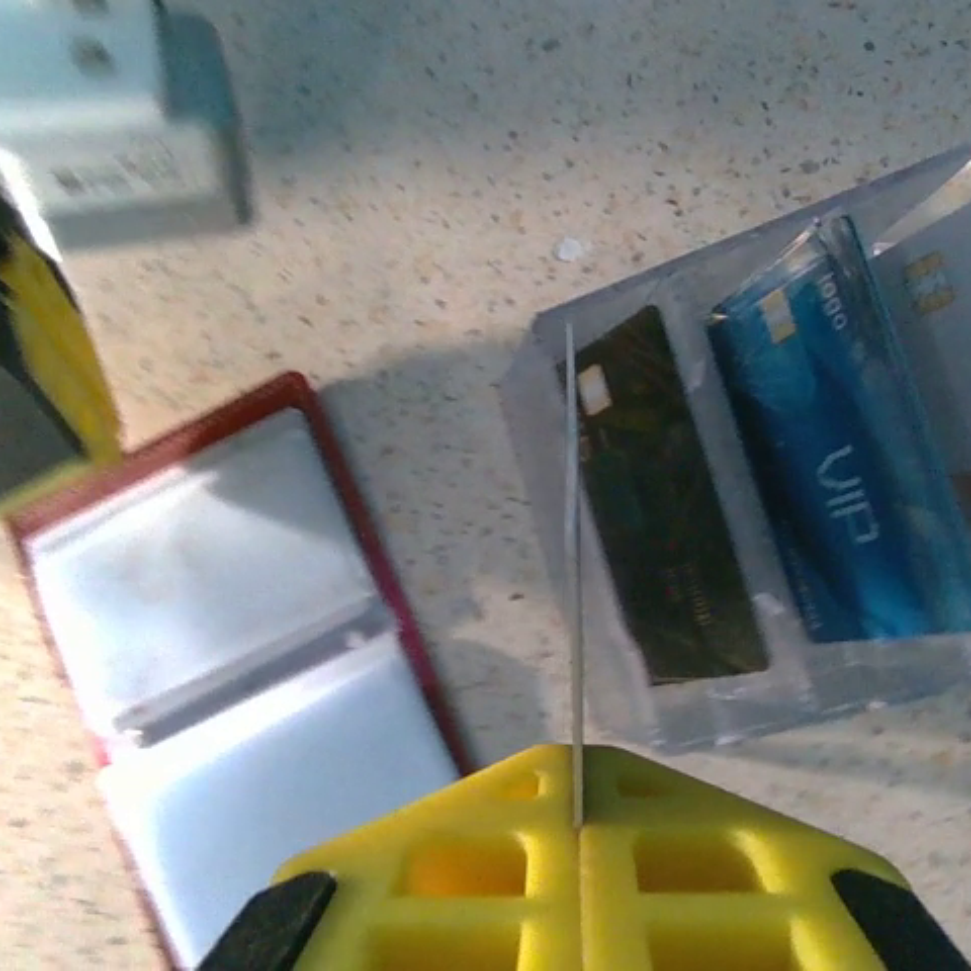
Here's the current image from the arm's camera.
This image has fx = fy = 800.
is the card holder near (x=221, y=648) within 9 cm of the gripper fingertips, measured straight-line? Yes or no?
Answer: No
Compared to the card holder near (x=221, y=648), which way vertically is the blue card near (x=848, y=476) in the image, down or up?
Answer: up
Which sideways direction, as seen in the image, moves the gripper toward the black card near (x=666, y=506)?
Answer: right
Toward the blue card near (x=848, y=476): must the card holder near (x=221, y=648) shift left or right in the frame?
Answer: right
